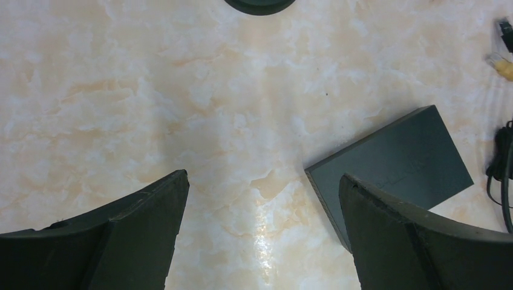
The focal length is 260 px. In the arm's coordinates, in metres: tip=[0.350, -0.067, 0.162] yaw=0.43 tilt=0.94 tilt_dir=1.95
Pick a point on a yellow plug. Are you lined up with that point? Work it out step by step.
Yellow plug: pixel (501, 64)
Going straight down, the gripper lands at: (252, 171)
Gap right in the picture ≈ 0.301 m
Gap up in the picture ≈ 0.129 m
Picture right, in the arm's axes = (cos(yaw), sin(yaw)) = (cos(0.43), sin(0.43)) = (0.909, 0.417)
Picture up, in the arm's axes = (-sin(yaw), cos(yaw)) = (-0.417, 0.909)
Move = gap right · picture right + gap up · picture up = 0.301 · (0.909, 0.417) + 0.129 · (-0.417, 0.909) = (0.220, 0.243) m
Goal = tip + move = (0.350, -0.067) + (0.220, 0.243) = (0.570, 0.176) m
Distance to move = √(0.220² + 0.243²) = 0.328 m
Lined up (within 0.02 m)? 0.328 ≥ 0.02, so no
